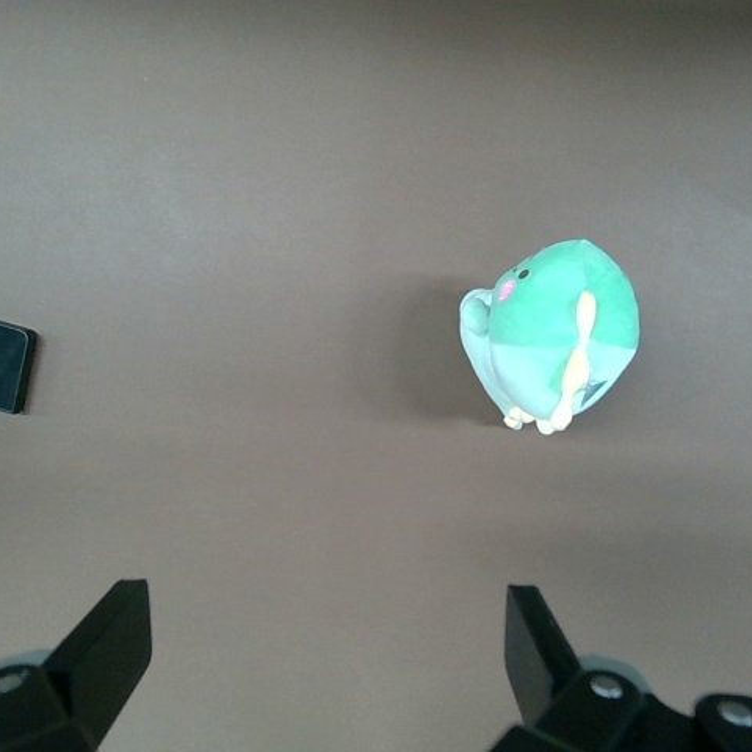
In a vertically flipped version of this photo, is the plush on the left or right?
right
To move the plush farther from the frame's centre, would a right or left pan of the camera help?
left
